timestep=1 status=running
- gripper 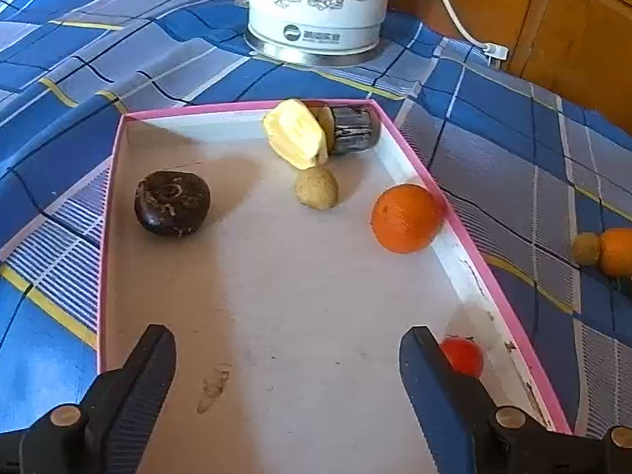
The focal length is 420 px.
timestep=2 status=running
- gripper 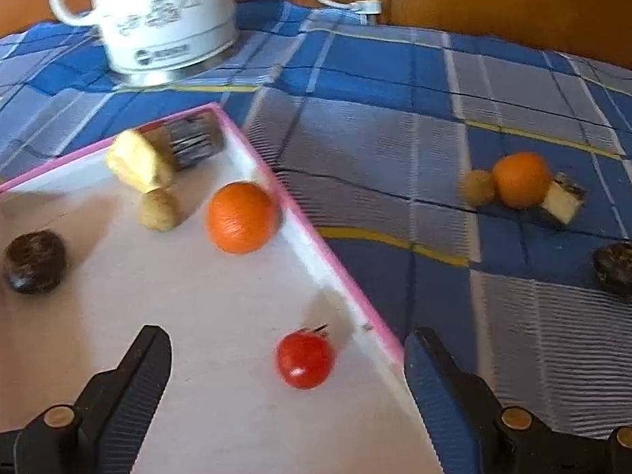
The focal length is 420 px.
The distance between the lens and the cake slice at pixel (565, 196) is 23.1 centimeters.
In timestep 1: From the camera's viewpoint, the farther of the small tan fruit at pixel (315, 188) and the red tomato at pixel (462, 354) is the small tan fruit.
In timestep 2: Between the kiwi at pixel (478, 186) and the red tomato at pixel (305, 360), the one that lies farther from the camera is the kiwi.
